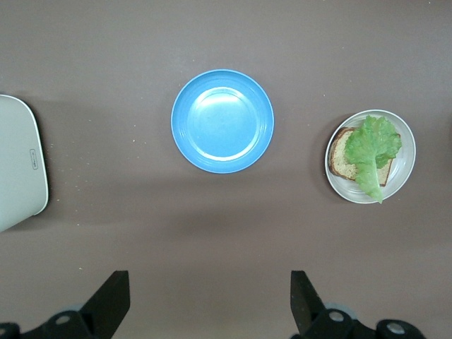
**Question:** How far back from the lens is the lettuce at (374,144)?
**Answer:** 541 millimetres

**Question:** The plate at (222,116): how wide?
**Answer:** 199 millimetres

